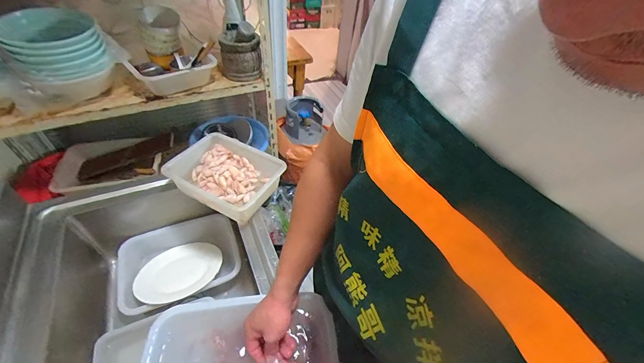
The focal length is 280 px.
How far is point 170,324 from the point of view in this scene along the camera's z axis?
0.522 metres

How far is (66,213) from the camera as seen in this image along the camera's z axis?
0.719 meters

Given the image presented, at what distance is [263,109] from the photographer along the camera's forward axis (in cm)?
144.6

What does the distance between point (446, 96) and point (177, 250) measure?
95.5 centimetres

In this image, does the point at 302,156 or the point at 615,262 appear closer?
the point at 615,262

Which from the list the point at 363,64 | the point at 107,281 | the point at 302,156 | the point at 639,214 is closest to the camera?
the point at 639,214

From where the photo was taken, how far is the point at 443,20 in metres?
0.222

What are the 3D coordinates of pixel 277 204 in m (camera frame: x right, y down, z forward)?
(-0.206, 0.107, 1.306)

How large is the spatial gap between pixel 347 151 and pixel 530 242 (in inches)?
10.87

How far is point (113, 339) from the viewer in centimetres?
69.1

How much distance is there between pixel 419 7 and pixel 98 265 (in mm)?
1023

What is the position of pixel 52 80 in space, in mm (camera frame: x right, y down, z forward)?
(-694, -259, 725)

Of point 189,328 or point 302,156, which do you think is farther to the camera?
point 302,156

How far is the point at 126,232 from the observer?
2.777 ft

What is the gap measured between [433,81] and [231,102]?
1205 millimetres

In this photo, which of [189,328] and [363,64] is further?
[189,328]

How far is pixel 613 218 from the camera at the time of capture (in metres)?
0.153

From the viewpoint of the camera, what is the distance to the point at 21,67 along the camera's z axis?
2.222ft

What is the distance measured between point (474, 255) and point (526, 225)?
0.144ft

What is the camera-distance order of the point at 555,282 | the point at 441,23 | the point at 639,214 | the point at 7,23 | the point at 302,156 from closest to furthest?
the point at 639,214 < the point at 555,282 < the point at 441,23 < the point at 7,23 < the point at 302,156

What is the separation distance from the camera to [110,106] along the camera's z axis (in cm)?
80.9

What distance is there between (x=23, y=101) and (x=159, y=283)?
1.970ft

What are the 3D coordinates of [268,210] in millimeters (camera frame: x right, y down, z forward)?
(-243, 132, 1276)
